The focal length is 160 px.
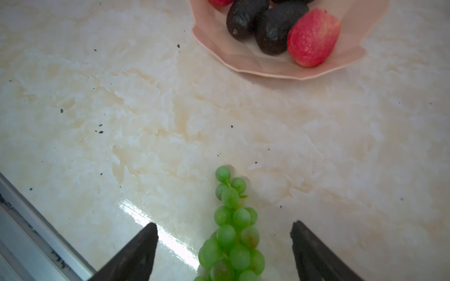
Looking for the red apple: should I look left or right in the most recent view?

Right

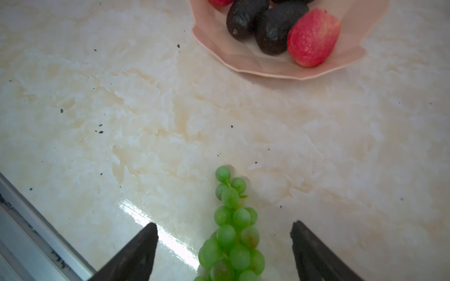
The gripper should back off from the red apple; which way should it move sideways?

Left

